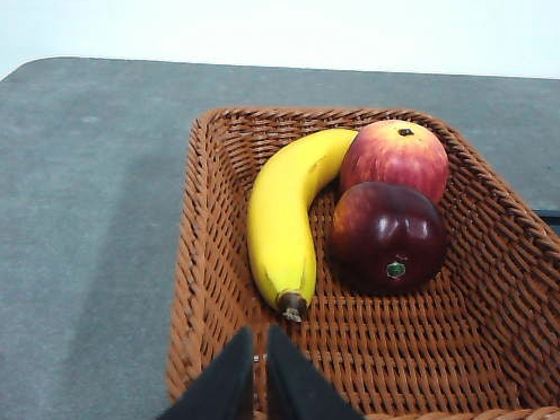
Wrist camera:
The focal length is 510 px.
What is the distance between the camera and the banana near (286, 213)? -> 0.296 m.
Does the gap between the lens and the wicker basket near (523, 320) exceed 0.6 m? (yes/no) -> No.
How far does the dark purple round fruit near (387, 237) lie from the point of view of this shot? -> 0.272 m.
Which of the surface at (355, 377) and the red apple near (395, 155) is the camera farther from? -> The red apple near (395, 155).
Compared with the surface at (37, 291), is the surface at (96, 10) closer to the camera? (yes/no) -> No.
